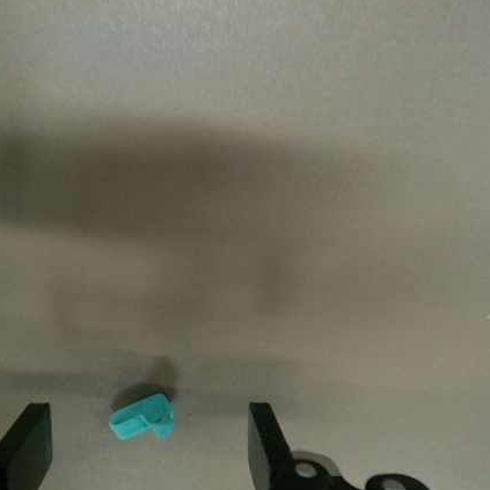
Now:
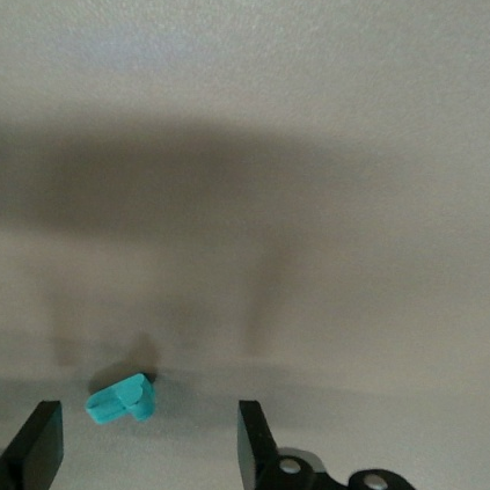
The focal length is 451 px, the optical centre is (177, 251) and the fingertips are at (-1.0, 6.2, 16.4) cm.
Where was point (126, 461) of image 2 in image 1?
[143, 473]
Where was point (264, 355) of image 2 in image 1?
[273, 356]
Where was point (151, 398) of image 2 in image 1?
[170, 416]
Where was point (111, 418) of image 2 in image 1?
[133, 434]
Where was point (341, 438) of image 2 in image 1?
[349, 437]
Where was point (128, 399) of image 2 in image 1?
[149, 417]
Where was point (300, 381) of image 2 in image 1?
[308, 382]
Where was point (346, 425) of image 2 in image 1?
[355, 425]
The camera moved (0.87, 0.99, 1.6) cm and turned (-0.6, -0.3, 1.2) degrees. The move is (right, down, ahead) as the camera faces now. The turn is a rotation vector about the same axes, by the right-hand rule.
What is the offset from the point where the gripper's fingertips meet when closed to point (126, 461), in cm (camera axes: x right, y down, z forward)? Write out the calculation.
In image 1: (143, 473)
Lens distortion: small
With the camera's turn undone = (143, 473) rotated by (0.6, 0.3, -1.2) degrees = (150, 468)
Parallax in x = 150 − 126 = 24 px
Pixels from centre = 150 − 177 = -27 px
Depth = (focal length × move right − pixels from centre × move ahead) ÷ parallax = (451 × 0.87 − (-27) × 1.6) ÷ 24 = (392.37 − (-43.2)) ÷ 24 = 435.57 ÷ 24 = 18.1 cm
Right of the camera = (x − centre x) × depth ÷ focal length = (126 − 177) × 18.1 ÷ 451 = -2.0 cm
Down from the camera = (y − centre y) × depth ÷ focal length = (461 − 251) × 18.1 ÷ 451 = 8.4 cm
From the fingertips = (right, down, depth) − fingertips = (-2.0, 8.4, 18.1) − (-1.0, 6.2, 16.4) = (-1.0, 2.2, 1.7) cm
Between the fingers? no
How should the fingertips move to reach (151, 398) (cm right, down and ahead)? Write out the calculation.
In image 1: (170, 416)
Lens distortion: small
With the camera's turn undone = (170, 416) rotated by (0.6, 0.3, -1.2) degrees = (176, 411)
Parallax in x = 176 − 151 = 25 px
Pixels from centre = 176 − 177 = -1 px
Depth = (focal length × move right − pixels from centre × move ahead) ÷ parallax = (451 × 0.87 − (-1) × 1.6) ÷ 25 = (392.37 − (-1.6)) ÷ 25 = 393.97 ÷ 25 = 15.8 cm
Right of the camera = (x − centre x) × depth ÷ focal length = (151 − 177) × 15.8 ÷ 451 = -0.9 cm
Down from the camera = (y − centre y) × depth ÷ focal length = (398 − 251) × 15.8 ÷ 451 = 5.1 cm
From the fingertips = (right, down, depth) − fingertips = (-0.9, 5.1, 15.8) − (-1.0, 6.2, 16.4) = (0.1, -1.1, -0.6) cm
Between the fingers? maybe
